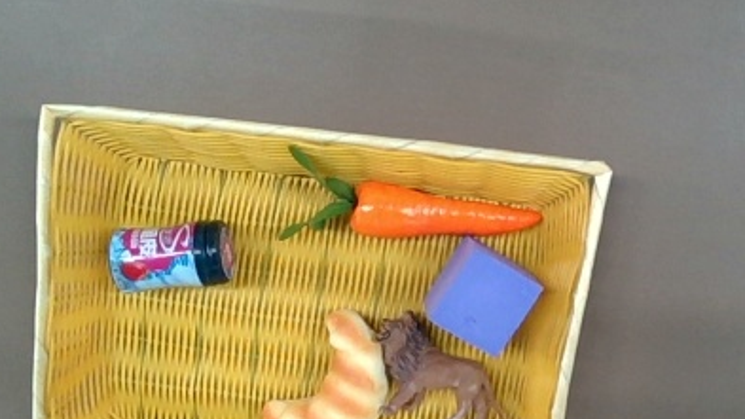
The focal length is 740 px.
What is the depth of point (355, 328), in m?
0.561
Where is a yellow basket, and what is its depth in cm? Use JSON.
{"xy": [152, 383], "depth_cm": 58.8}
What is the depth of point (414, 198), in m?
0.541
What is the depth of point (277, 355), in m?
0.585
